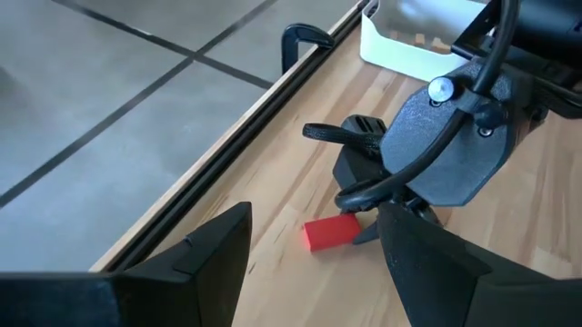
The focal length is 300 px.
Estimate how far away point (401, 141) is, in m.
0.19
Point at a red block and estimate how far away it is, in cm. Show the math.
Pixel: (330, 232)
Endpoints: (304, 238), (359, 225)
Span in the image = √((359 - 304)² + (238 - 225)²) = 57 px
Real span ≈ 6.4 cm
Distance = focal length × real span / span in the image = 300 × 6.4 / 57 = 33.7 cm
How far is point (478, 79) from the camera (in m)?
0.15
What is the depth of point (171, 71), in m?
2.00
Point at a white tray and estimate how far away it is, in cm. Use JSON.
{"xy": [411, 27], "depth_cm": 56.3}
